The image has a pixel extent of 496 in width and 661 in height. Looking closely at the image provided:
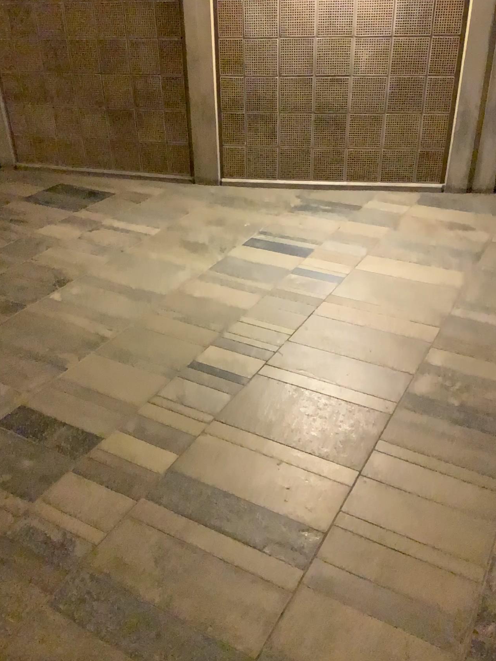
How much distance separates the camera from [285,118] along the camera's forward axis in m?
4.56

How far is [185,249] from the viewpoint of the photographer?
152 inches

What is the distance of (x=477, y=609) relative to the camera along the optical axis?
174 centimetres

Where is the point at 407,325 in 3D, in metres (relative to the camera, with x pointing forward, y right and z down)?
(3.01, 0.77, -0.02)

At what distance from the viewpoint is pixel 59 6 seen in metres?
4.59

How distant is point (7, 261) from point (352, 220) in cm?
225

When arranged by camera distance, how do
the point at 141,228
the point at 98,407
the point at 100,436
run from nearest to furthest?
1. the point at 100,436
2. the point at 98,407
3. the point at 141,228

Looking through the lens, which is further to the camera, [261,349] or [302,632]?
[261,349]

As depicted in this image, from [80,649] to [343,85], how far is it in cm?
390

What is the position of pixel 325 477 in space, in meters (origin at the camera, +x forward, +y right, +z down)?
(2.17, 0.27, 0.51)

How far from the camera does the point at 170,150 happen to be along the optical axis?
4868 millimetres

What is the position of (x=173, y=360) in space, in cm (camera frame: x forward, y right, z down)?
(282, -34, 14)

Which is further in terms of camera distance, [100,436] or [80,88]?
[80,88]

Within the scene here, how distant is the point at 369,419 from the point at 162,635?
1125 mm

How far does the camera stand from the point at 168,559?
1.89 m

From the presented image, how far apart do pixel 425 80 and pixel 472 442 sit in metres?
2.92

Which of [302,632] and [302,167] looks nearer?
[302,632]

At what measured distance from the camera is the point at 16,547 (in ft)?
6.34

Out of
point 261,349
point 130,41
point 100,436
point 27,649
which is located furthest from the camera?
point 130,41

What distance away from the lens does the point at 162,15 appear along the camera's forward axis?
14.4 ft

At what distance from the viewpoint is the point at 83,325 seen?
3.09m

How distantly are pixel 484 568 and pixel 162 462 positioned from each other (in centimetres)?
110

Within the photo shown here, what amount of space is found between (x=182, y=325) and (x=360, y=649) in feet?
5.82
